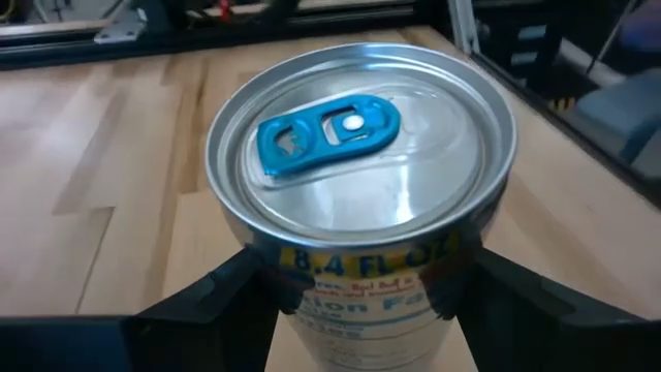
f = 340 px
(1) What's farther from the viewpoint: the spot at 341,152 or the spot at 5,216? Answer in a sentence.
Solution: The spot at 5,216 is deeper.
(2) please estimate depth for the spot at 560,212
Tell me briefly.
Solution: 22.2 cm or so.
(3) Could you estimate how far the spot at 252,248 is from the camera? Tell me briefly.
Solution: Depth: 7.2 cm.
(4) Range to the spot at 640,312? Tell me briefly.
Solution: Depth: 17.0 cm.
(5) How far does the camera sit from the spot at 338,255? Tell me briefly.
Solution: Maybe 6.1 cm.
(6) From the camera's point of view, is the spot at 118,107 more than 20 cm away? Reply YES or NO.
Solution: YES
